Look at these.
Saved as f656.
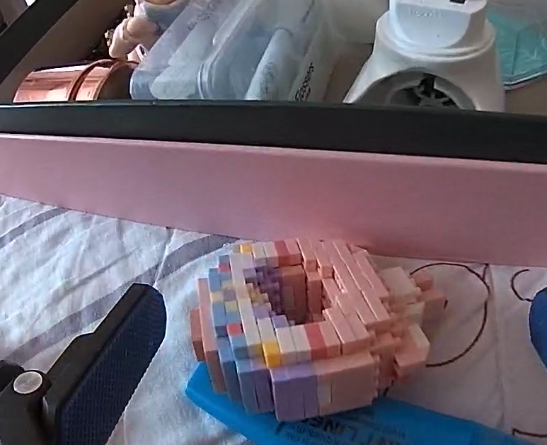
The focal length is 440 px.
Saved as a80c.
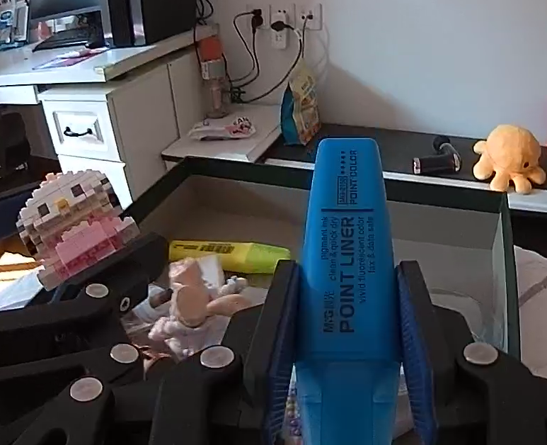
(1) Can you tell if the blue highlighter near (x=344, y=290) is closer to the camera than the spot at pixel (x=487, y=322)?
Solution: yes
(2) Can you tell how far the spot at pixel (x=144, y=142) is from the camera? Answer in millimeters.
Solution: about 1164 mm
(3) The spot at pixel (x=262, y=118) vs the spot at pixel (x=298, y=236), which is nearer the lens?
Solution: the spot at pixel (x=298, y=236)
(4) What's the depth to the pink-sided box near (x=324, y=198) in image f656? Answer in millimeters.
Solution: about 111 mm
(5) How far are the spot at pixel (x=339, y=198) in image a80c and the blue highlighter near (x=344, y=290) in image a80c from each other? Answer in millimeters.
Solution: about 29 mm
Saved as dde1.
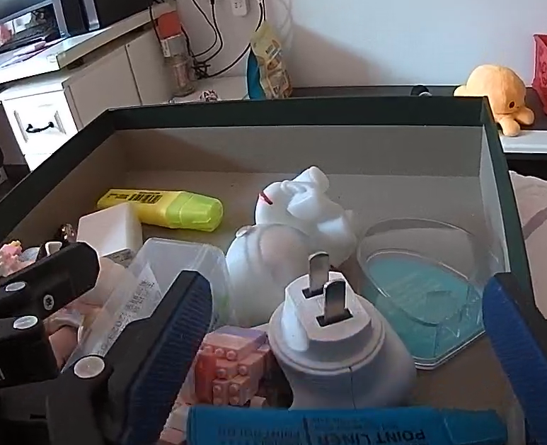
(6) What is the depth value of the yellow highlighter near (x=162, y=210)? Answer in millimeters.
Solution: about 263 mm
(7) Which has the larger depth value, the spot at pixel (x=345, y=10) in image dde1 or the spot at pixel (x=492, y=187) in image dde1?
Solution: the spot at pixel (x=345, y=10) in image dde1
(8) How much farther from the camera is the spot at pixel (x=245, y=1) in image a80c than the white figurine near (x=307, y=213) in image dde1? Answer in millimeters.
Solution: 1087 mm
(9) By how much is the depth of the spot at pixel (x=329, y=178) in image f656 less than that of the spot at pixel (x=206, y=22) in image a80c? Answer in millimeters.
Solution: 1255 mm
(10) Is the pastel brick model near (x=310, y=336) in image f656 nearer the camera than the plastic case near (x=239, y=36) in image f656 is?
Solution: yes
